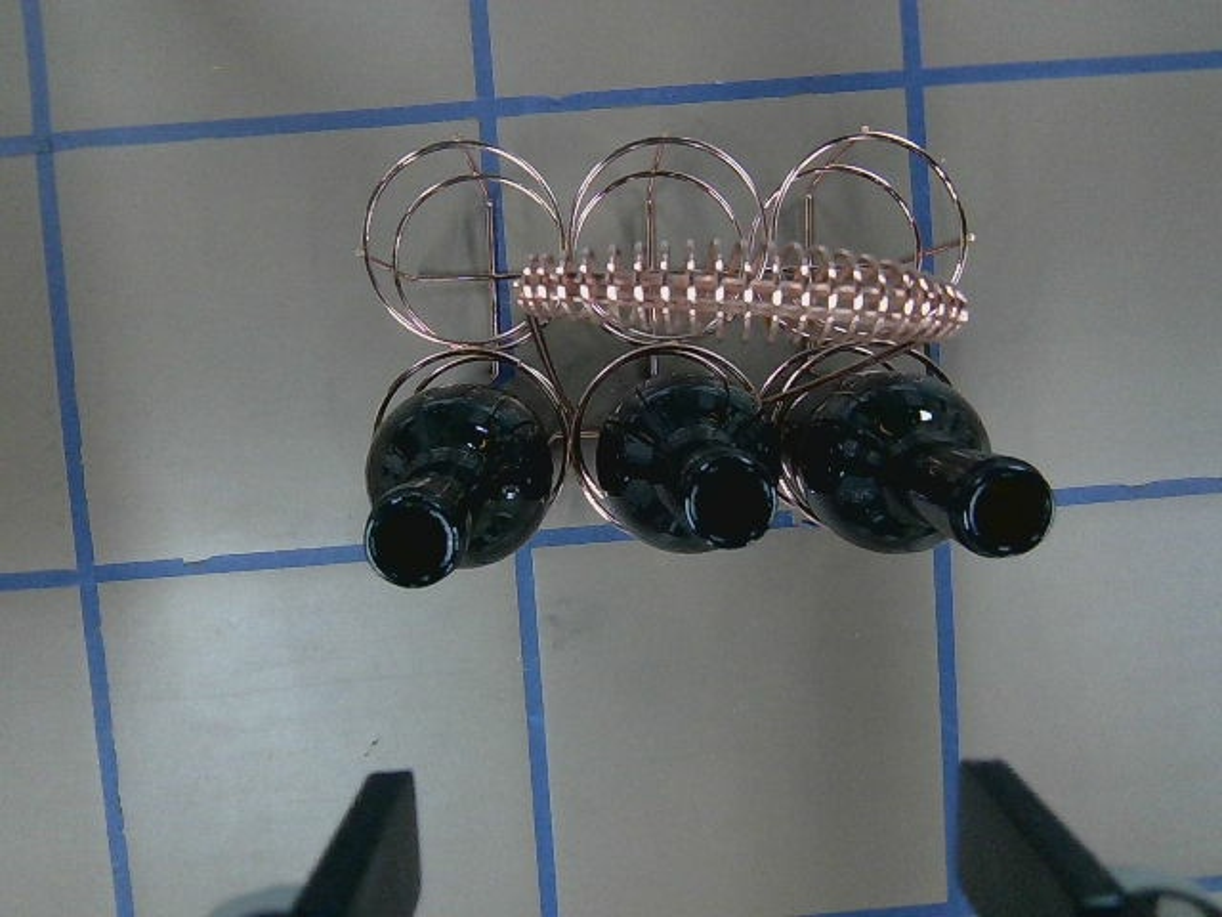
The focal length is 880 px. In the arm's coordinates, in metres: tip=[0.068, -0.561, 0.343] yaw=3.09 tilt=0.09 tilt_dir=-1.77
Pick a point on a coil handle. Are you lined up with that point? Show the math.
Coil handle: at (747, 295)
Going straight down, the gripper lands at: (631, 559)
Offset right in the picture ≈ 0.017 m
Offset up in the picture ≈ 0.091 m
Picture right, in the arm's axes = (cos(yaw), sin(yaw)) = (cos(3.09), sin(3.09)) = (-0.999, 0.052)
Picture up, in the arm's axes = (-sin(yaw), cos(yaw)) = (-0.052, -0.999)
Move = offset right * picture right + offset up * picture up = 0.017 * (-0.999, 0.052) + 0.091 * (-0.052, -0.999) = (-0.022, -0.090) m
Goal = tip + move = (0.068, -0.561) + (-0.022, -0.090) = (0.046, -0.651) m
Length of the move = sqrt((-0.022)^2 + (-0.090)^2) = 0.093 m
Lined up (within 0.02 m)? 0.093 >= 0.02, so no
